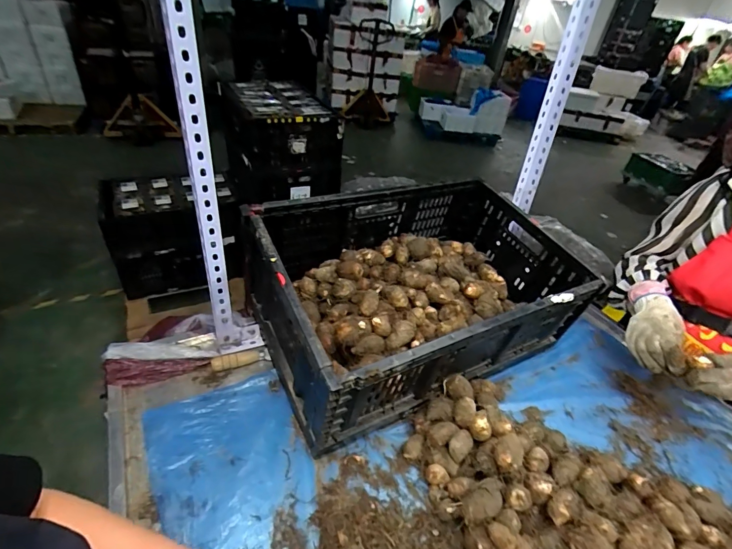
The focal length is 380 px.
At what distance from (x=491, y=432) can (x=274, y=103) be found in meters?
1.882

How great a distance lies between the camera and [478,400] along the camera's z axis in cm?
66.4

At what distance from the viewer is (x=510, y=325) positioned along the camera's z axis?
1.989ft

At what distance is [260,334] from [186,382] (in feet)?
0.546

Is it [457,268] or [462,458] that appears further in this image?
[457,268]

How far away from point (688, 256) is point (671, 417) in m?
0.326

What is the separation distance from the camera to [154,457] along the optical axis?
1.891ft

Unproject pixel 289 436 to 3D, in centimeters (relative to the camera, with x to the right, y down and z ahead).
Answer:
(-12.9, 27.2, 63.2)

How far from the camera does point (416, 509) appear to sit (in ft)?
1.840

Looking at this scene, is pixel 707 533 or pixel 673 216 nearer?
pixel 707 533

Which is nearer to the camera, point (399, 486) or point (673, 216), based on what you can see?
point (399, 486)

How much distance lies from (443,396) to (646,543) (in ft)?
1.029

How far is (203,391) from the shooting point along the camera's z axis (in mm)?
686

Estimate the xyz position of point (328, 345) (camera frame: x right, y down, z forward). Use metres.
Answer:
(-0.065, 0.125, 0.663)

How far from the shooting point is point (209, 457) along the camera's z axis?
589 mm

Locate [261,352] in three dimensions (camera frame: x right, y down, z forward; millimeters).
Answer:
(-209, 156, 754)

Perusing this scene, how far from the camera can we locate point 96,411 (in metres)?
1.548

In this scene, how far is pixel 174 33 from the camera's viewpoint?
1.525ft

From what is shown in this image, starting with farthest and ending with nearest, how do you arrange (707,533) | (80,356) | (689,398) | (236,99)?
(236,99) > (80,356) > (689,398) > (707,533)

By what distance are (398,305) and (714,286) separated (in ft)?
2.011

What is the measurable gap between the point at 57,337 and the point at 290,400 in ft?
5.738

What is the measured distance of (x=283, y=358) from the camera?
0.702 m

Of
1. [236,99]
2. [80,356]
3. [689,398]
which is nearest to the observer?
[689,398]
